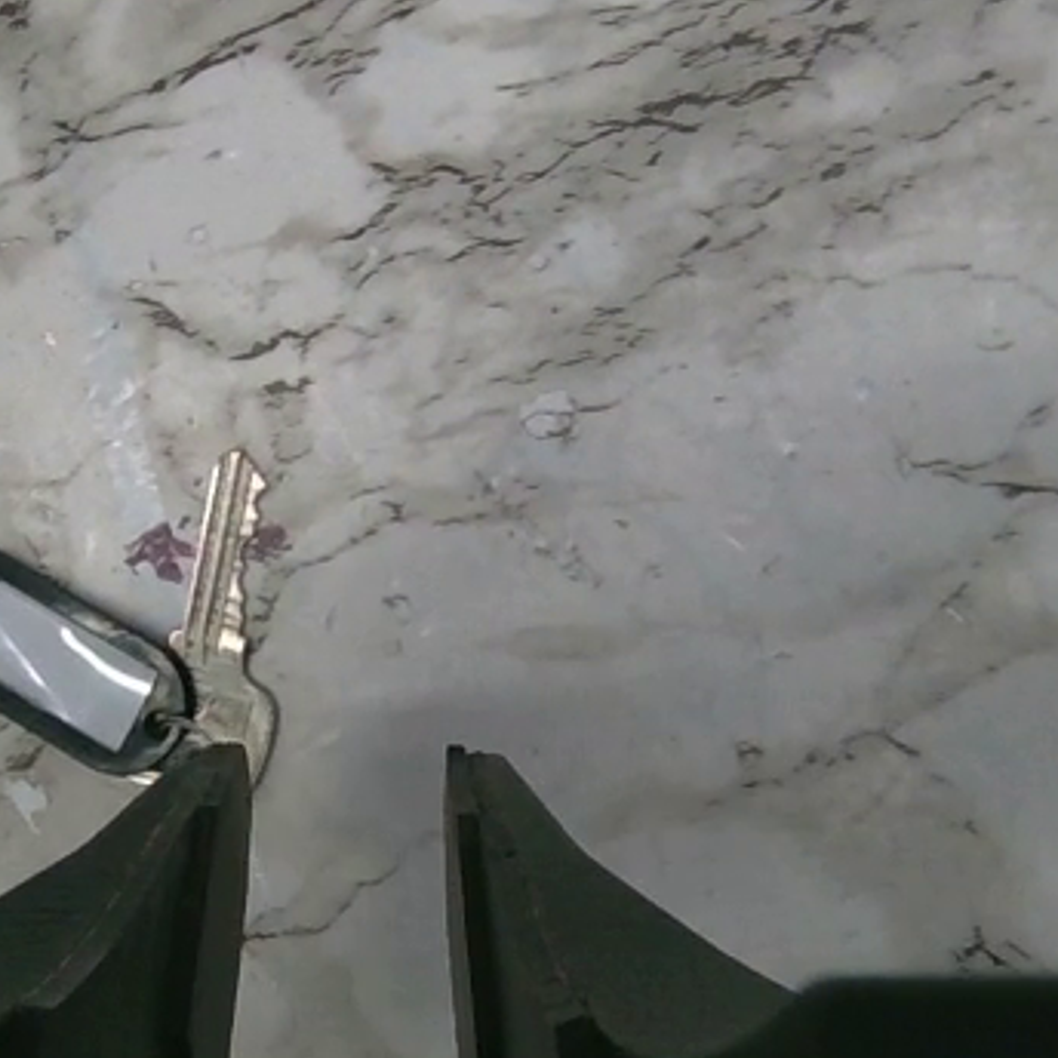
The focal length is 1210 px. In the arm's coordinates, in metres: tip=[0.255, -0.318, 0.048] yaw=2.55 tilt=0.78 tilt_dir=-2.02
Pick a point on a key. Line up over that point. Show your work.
Key: pixel (229, 705)
Going straight down, the gripper lands at: (386, 730)
Error right in the image ≈ -0.024 m
Error up in the image ≈ 0.003 m
Image right, in the arm's axes = (cos(yaw), sin(yaw)) = (cos(2.55), sin(2.55)) = (-0.830, 0.558)
Image up, in the arm's axes = (-sin(yaw), cos(yaw)) = (-0.558, -0.830)
Move = error right · image right + error up · image up = -0.024 · (-0.830, 0.558) + 0.003 · (-0.558, -0.830) = (0.018, -0.016) m
Goal = tip + move = (0.255, -0.318) + (0.018, -0.016) = (0.273, -0.334) m
Length of the move = √(0.018² + (-0.016)²) = 0.024 m
Lined up already (within 0.02 m)? 0.024 ≥ 0.02, so no
